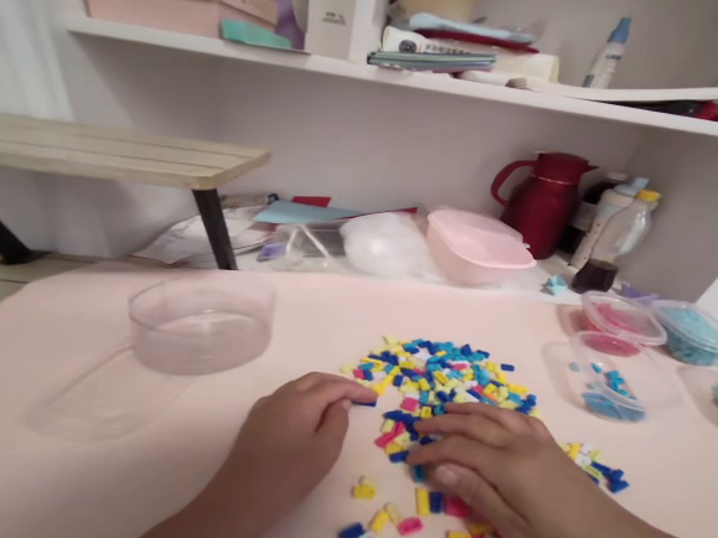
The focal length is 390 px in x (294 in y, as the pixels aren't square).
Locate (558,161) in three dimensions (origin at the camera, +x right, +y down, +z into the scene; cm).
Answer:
(37.3, -26.6, 67.3)

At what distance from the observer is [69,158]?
0.309 metres

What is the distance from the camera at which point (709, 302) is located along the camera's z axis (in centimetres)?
51.1

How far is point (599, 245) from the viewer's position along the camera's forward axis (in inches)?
26.16

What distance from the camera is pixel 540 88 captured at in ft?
1.329

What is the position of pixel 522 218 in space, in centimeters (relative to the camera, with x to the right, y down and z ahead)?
(33.0, -13.4, 74.1)

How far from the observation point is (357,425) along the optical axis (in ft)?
1.088

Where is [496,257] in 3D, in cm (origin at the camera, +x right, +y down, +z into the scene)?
(20.9, -2.4, 56.6)

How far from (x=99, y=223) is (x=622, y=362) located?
679mm

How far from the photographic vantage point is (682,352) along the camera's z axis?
43.8 centimetres

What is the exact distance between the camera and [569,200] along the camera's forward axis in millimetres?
714

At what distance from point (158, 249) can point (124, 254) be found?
0.134 feet

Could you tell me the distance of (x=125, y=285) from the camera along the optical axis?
41.6 cm

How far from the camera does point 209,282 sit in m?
0.444

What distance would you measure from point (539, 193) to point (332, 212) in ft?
1.388

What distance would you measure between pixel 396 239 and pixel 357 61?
0.321 meters

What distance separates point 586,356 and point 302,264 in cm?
39.5

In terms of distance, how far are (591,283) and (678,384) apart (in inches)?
10.12
